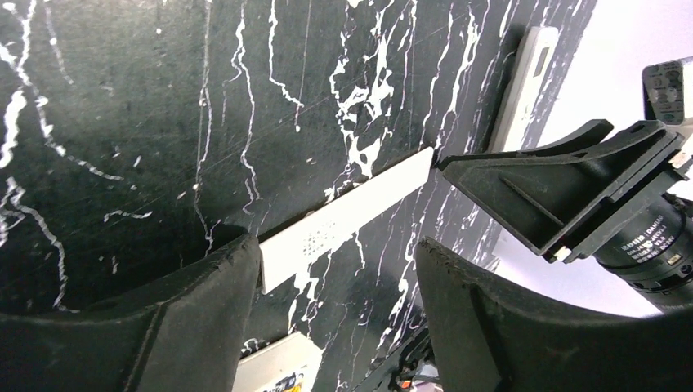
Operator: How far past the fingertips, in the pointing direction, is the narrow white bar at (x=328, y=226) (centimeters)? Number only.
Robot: 2.4
